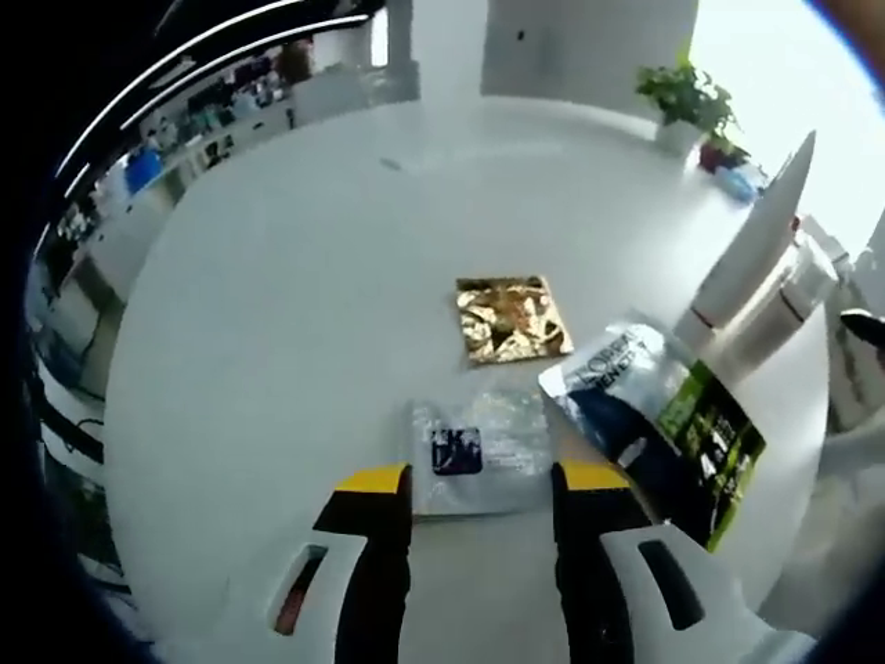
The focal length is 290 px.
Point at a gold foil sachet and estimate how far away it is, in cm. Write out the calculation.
Position in the image: (513, 318)
Endpoints: (460, 323), (559, 313)
Apparent size = sqrt((559 - 460)^2 + (323 - 313)^2) = 100 px
Actual size: about 6.5 cm
Depth = focal length * actual size / apparent size = 290 * 6.5 / 100 = 18.9 cm
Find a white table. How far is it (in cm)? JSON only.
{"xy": [277, 345], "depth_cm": 16.2}
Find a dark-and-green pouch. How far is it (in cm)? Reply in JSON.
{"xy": [661, 414], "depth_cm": 14.1}
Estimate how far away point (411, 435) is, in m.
0.133
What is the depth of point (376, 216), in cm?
24.5
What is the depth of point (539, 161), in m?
0.350
